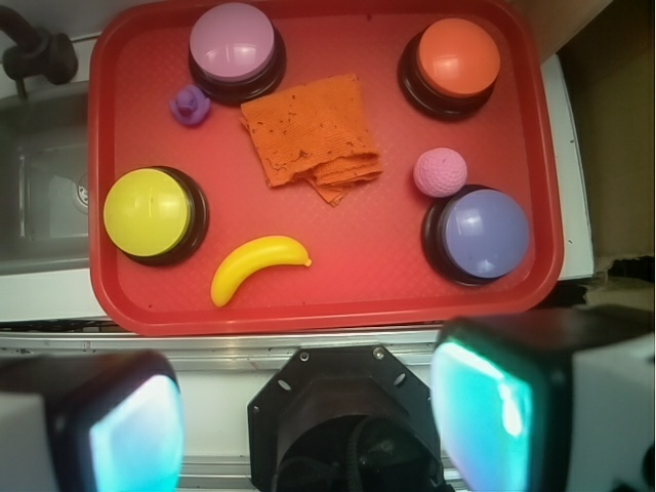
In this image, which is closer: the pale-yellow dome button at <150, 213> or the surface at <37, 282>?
The pale-yellow dome button at <150, 213>.
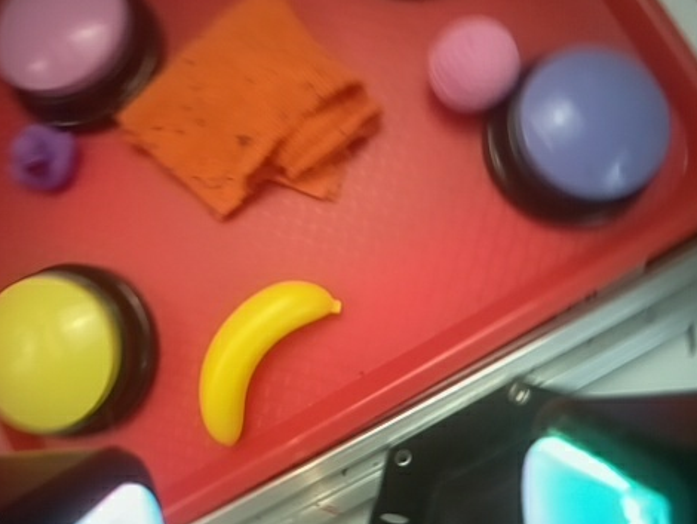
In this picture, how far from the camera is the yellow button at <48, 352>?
About 21.0 centimeters.
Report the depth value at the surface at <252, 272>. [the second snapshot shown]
About 25.0 centimeters.
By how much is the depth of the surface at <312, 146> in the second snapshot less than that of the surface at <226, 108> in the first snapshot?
6.1 centimeters.
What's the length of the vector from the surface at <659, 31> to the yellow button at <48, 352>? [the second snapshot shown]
About 34.6 centimeters.
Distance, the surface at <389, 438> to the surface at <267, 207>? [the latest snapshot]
About 13.1 centimeters.
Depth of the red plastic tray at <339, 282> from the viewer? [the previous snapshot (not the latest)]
About 30.0 centimeters.
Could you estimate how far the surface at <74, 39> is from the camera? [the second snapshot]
About 23.7 centimeters.
